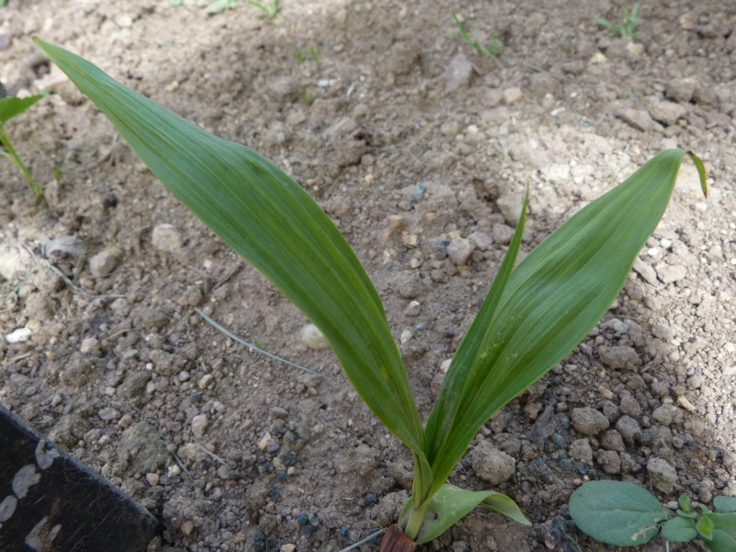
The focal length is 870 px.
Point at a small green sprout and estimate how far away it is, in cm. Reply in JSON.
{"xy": [476, 43], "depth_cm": 57.5}
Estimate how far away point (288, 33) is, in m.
0.627
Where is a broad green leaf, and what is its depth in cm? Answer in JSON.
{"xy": [268, 237], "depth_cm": 29.9}
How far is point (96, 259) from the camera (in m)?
0.499
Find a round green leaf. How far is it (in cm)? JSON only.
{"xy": [616, 512], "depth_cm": 36.4}
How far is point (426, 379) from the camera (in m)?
0.426
